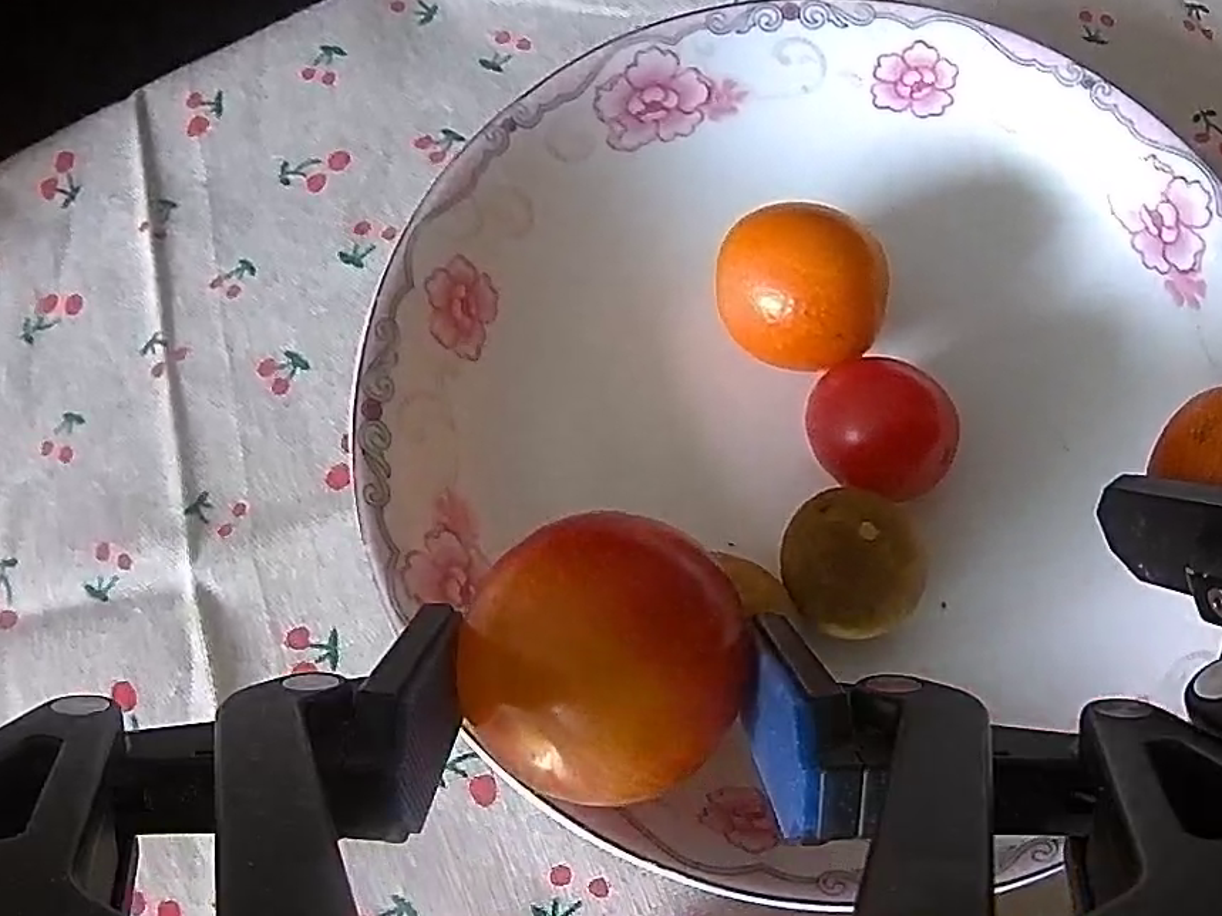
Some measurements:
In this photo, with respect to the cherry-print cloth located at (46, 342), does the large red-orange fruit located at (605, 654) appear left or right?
right
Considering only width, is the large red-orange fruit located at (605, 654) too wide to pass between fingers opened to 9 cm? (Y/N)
N
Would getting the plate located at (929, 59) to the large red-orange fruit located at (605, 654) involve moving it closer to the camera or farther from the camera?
closer
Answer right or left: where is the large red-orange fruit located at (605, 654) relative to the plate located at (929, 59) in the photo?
left
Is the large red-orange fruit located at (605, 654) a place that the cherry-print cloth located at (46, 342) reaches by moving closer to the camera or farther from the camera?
closer
